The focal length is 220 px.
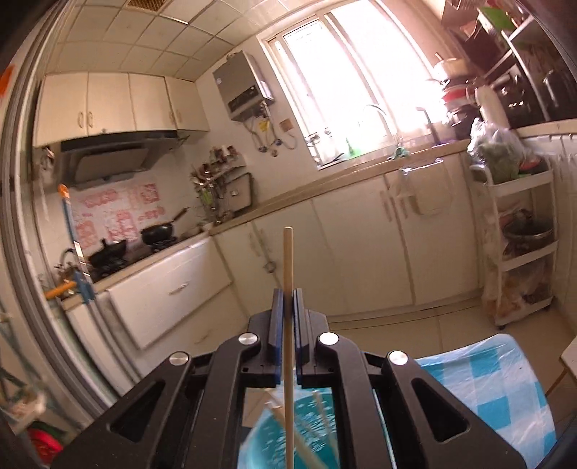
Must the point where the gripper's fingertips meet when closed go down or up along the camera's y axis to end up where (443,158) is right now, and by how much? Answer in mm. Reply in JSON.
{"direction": "up", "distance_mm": 386}

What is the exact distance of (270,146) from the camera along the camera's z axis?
1.601 m

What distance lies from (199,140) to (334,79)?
1332mm

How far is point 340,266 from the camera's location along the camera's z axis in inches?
43.09

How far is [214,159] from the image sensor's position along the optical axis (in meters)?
1.754

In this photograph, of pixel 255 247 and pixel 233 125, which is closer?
pixel 255 247

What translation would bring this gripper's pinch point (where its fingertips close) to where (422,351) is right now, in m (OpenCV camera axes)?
(0.578, 0.438, 0.618)

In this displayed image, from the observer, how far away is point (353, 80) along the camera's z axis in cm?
123.6

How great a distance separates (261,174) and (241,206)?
11.97 inches

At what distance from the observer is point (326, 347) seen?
0.245ft

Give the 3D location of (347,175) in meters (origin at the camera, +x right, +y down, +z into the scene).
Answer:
(0.263, -0.294, 0.936)

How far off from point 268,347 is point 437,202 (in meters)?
0.865

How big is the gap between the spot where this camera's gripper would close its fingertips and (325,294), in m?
1.111

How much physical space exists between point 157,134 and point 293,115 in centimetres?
99.2

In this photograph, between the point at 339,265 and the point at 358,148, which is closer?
the point at 339,265

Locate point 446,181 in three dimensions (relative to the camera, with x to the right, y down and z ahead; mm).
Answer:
(585, -224, 648)

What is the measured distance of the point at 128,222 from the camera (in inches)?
54.15

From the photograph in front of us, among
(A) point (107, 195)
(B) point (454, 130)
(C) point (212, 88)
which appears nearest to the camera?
(B) point (454, 130)

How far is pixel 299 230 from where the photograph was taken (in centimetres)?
113.1

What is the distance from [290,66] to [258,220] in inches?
51.68

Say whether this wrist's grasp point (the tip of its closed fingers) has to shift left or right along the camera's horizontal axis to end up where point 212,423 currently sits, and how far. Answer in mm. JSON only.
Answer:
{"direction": "left", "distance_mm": 21}

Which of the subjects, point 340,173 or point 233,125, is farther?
point 233,125

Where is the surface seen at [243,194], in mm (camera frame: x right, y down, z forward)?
(-360, -371, 1714)

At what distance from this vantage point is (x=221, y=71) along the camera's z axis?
1355 millimetres

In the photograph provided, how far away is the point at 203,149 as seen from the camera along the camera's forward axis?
1.833m

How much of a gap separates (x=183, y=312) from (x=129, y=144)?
3.592 feet

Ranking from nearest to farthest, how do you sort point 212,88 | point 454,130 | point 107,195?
point 454,130 → point 107,195 → point 212,88
